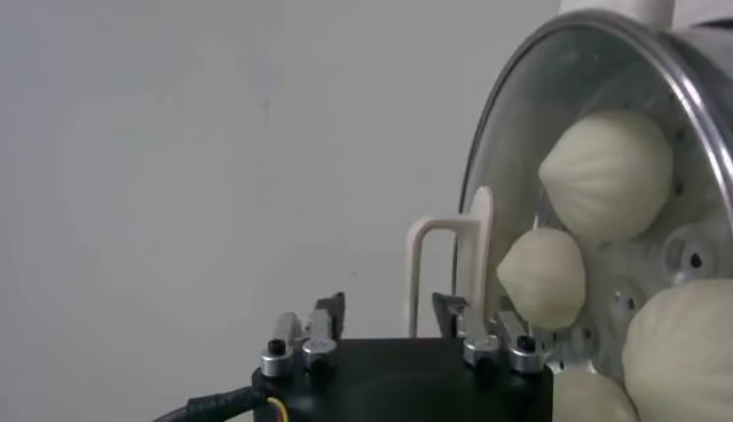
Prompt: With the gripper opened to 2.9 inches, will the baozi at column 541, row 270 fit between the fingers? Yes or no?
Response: Yes

